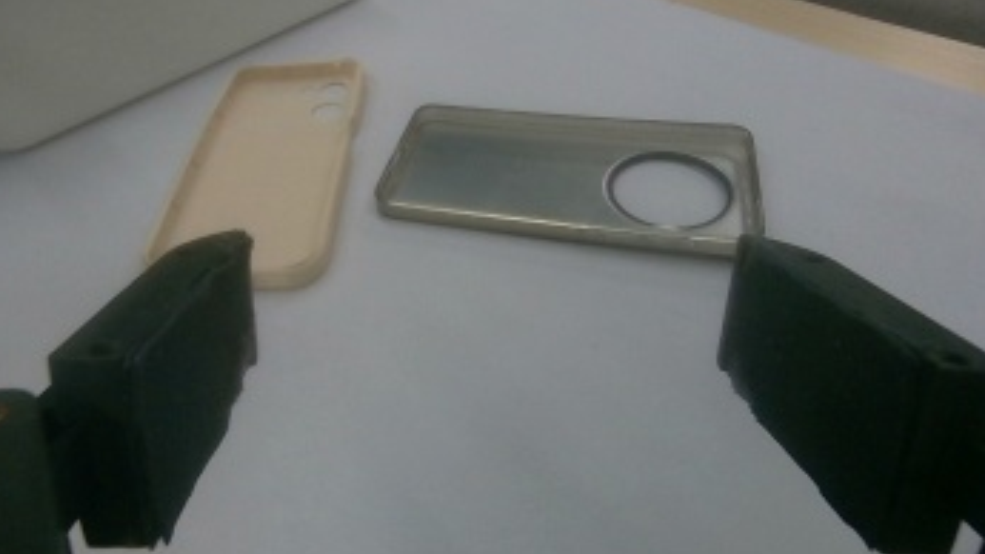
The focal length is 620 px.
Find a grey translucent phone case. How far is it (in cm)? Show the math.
Position in the image: (569, 178)
Endpoints: (392, 155), (761, 195)
Apparent size = √((761 - 392)² + (195 - 155)²) = 371 px
Actual size ≈ 17.4 cm
Depth = focal length × actual size / apparent size = 620 × 17.4 / 371 = 29.1 cm
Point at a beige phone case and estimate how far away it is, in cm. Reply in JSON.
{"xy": [266, 169], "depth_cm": 31.8}
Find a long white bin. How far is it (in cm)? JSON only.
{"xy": [118, 1], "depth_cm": 33.4}
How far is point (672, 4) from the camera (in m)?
0.41
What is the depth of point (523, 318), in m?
0.24
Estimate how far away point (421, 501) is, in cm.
19.5
